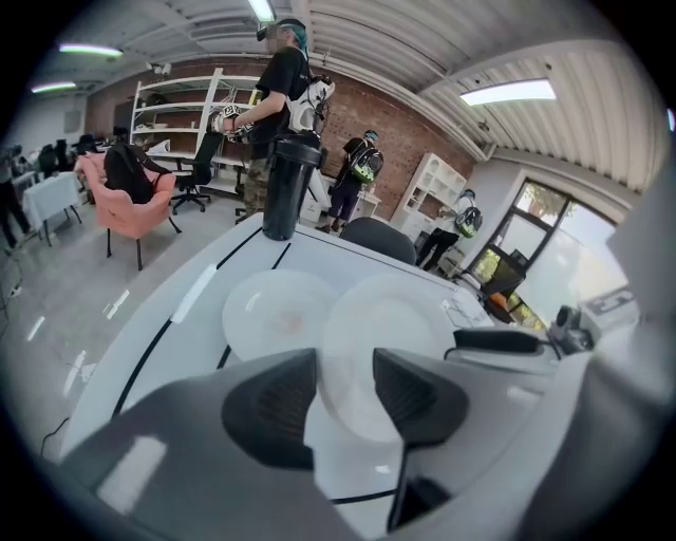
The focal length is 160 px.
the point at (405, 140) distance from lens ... 2.301 meters
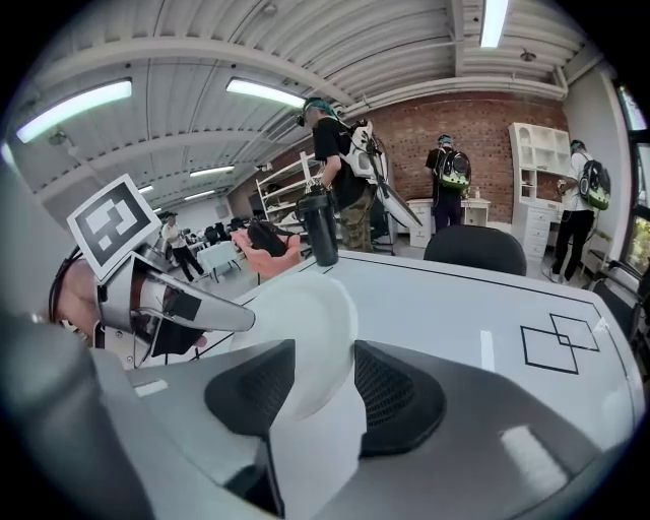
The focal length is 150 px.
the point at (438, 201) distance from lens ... 1.477 meters
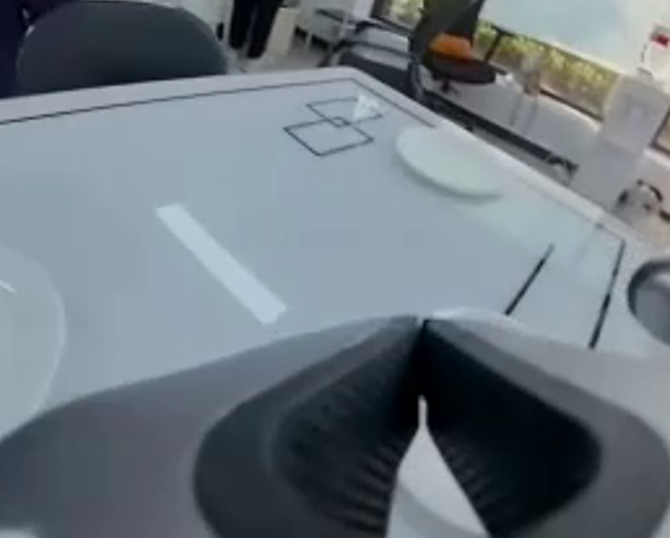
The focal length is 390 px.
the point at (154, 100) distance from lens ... 0.426 meters
